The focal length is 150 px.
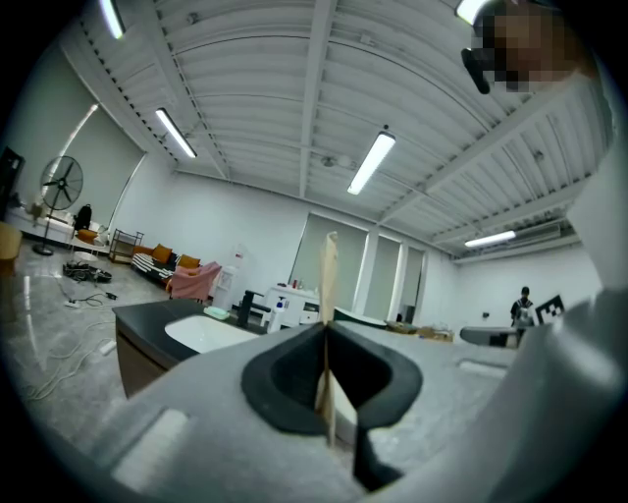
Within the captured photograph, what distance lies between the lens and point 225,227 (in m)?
2.846

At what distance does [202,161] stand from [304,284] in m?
3.686

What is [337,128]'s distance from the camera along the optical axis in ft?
4.926

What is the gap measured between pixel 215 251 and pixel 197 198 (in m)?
1.433

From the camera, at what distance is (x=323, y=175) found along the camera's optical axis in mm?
2472

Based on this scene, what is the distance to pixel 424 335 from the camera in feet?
6.856

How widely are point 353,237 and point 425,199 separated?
1.705 metres

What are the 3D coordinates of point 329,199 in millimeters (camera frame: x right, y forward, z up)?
(198, 3098, 1074)

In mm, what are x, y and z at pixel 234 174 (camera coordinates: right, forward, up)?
(-1940, 2858, 1699)

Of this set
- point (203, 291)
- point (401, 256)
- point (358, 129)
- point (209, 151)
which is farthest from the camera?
point (401, 256)

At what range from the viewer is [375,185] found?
235.5 centimetres

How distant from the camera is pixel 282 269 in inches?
115.63

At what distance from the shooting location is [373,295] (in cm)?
321.3

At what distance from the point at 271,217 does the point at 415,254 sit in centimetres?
378.8

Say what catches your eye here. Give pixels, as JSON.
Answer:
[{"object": "packet", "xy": [328, 286]}]

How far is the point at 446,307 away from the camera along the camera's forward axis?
3.359 meters

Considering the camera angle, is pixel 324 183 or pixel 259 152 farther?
pixel 324 183

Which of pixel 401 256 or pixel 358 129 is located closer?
pixel 358 129
